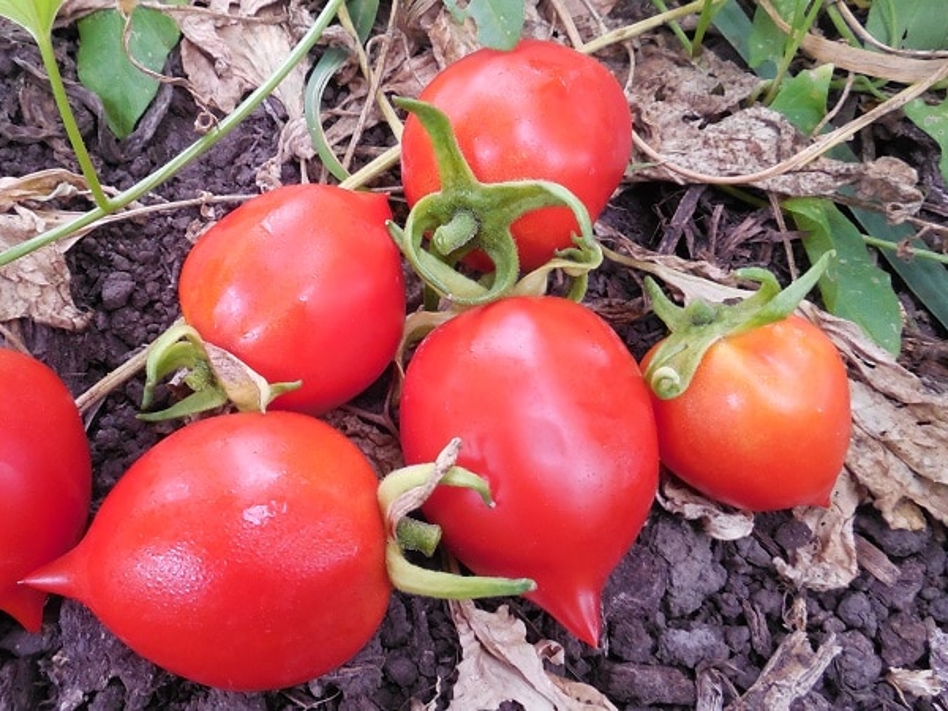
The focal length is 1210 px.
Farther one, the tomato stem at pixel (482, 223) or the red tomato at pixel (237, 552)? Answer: tomato stem
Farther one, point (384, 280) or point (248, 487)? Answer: point (384, 280)
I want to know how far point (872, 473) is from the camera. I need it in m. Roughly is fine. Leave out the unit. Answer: 0.23
